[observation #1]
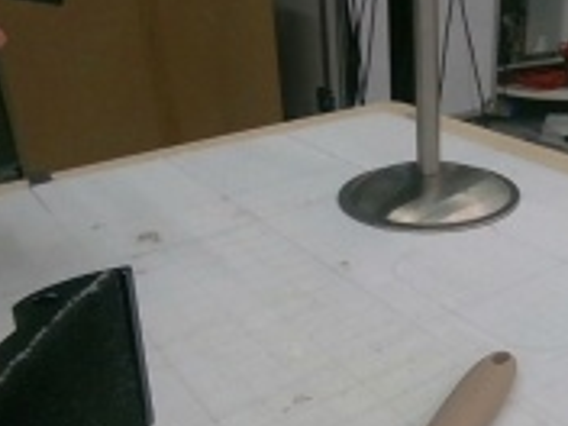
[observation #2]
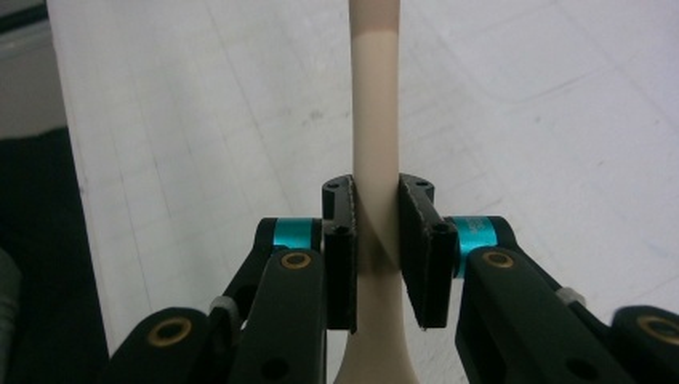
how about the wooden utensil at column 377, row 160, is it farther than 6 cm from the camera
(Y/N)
Y
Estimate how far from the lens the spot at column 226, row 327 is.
6.1 cm
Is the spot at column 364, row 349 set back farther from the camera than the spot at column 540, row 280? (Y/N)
Y
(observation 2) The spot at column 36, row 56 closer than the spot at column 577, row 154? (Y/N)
N
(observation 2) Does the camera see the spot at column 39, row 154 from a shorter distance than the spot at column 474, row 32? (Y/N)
N
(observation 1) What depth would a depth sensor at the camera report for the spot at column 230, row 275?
47.0 cm
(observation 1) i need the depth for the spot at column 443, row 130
73.0 cm
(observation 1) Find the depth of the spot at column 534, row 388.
32.4 cm
